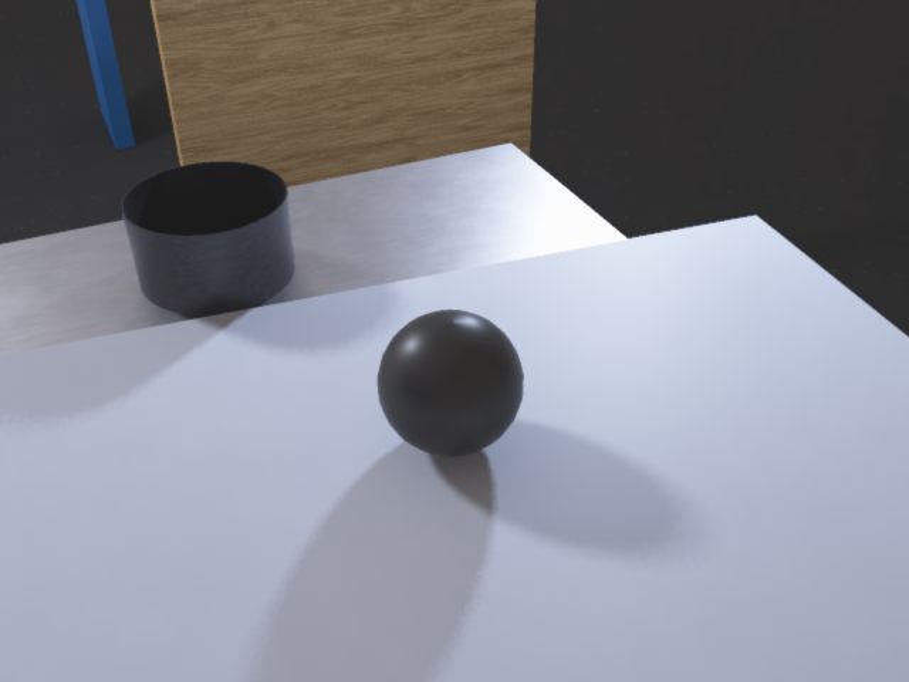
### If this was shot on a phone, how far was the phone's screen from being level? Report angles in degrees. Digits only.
55

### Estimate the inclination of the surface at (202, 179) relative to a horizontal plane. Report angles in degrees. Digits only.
90

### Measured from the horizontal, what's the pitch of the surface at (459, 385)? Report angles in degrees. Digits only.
54

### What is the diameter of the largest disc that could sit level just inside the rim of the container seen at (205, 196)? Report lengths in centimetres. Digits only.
9.2

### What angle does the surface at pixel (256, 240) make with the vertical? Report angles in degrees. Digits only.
1

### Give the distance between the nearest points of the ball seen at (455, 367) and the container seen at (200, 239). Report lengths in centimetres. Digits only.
13.0

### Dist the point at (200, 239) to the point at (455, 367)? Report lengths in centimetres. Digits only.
18.9

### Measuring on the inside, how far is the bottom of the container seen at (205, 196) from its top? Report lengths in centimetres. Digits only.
4.8

